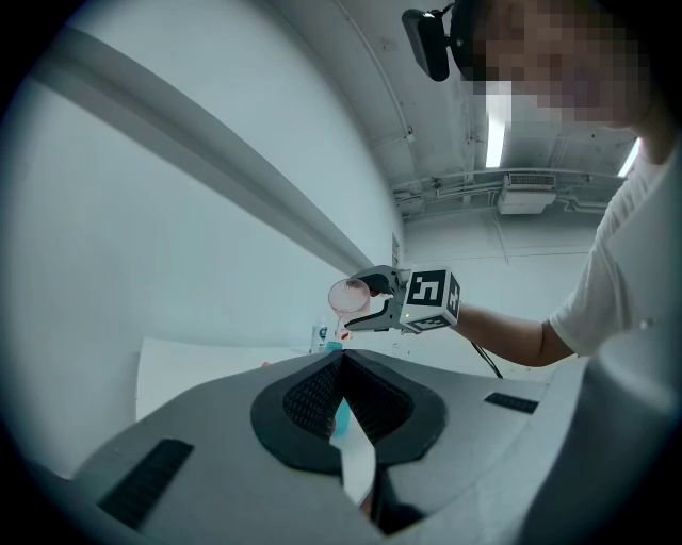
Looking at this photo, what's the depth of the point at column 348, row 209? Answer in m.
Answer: About 1.126 m
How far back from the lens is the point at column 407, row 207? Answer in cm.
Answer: About 266.5 cm
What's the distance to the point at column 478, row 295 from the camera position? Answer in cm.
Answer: About 202.9 cm
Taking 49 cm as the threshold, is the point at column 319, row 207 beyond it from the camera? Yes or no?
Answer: Yes
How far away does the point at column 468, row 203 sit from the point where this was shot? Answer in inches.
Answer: About 92.5 in
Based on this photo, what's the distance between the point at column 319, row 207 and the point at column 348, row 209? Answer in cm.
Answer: About 35.5 cm
